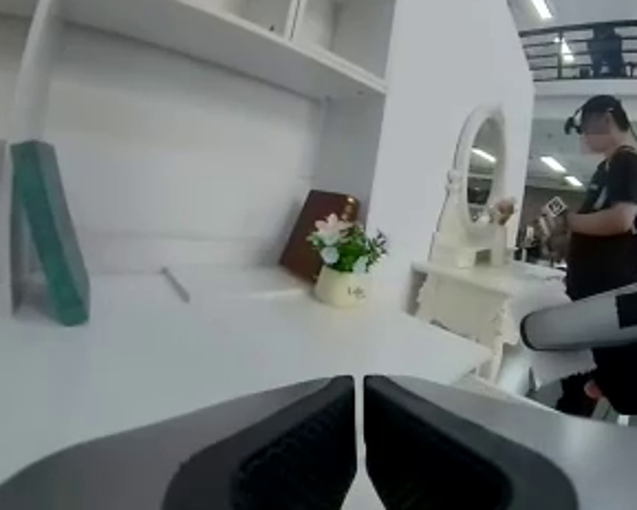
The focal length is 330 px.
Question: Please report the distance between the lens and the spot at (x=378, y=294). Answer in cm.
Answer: About 129.9 centimetres from the camera.

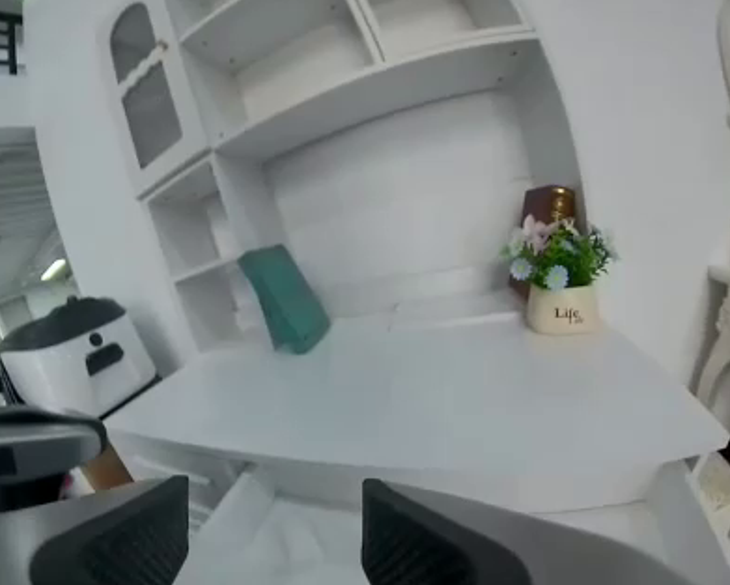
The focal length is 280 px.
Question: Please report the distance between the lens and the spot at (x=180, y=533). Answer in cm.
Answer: About 5.6 centimetres from the camera.

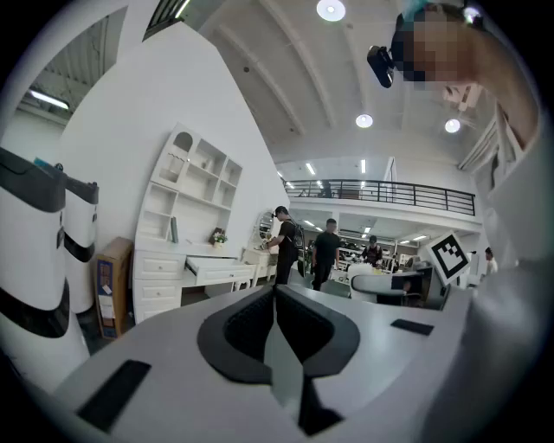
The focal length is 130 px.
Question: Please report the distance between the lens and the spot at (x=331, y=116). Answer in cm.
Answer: About 412.3 centimetres from the camera.

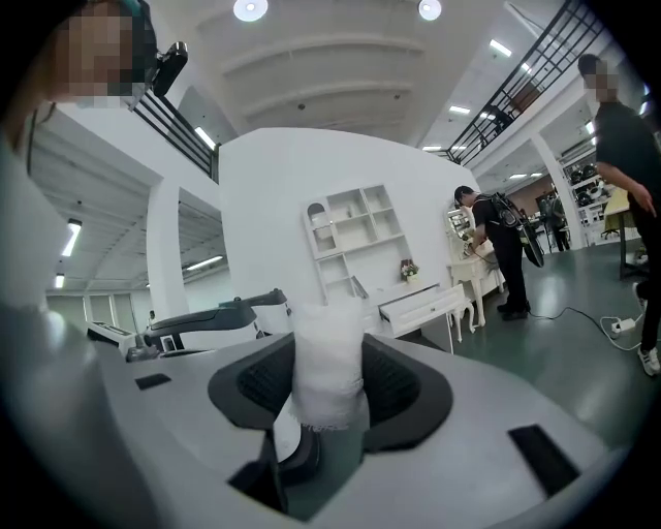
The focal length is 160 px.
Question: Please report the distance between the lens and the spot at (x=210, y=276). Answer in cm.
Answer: About 332.1 centimetres from the camera.

